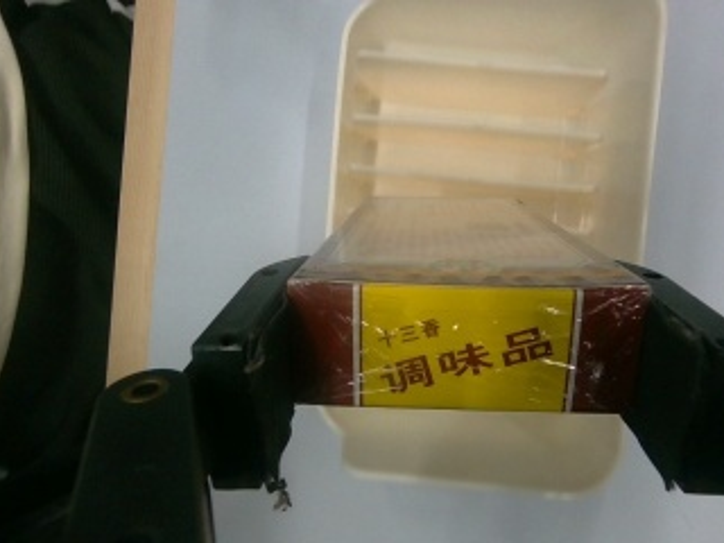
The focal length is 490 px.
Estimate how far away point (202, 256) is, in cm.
30.2
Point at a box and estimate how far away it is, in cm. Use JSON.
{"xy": [467, 311], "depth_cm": 7.7}
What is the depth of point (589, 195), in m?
0.25
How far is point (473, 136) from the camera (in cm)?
29.0
